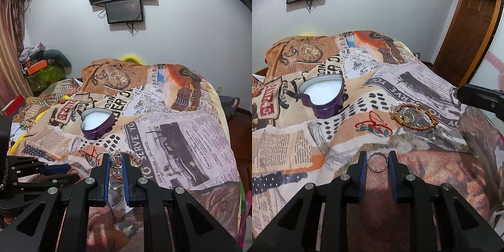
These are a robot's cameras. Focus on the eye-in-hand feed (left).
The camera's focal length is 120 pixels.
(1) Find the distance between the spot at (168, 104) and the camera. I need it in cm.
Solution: approximately 41.5 cm
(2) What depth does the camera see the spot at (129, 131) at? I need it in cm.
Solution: approximately 26.4 cm
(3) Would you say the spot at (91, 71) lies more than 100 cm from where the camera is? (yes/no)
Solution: no
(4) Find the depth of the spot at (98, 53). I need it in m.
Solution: approximately 1.308 m
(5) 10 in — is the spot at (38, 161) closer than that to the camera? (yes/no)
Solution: yes
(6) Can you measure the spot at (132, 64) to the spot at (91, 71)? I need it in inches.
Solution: approximately 11.6 in
